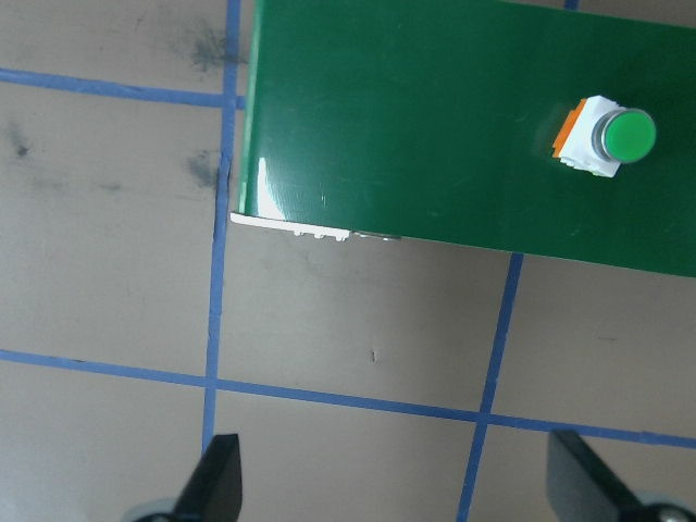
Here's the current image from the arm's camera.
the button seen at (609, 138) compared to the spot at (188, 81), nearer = The button seen at (609, 138).
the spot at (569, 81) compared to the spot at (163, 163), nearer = The spot at (569, 81).
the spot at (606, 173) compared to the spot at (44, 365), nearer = The spot at (606, 173).
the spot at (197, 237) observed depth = 41.1 centimeters.
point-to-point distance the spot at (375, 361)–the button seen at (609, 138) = 25.0 centimeters.
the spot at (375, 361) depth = 43.1 centimeters.
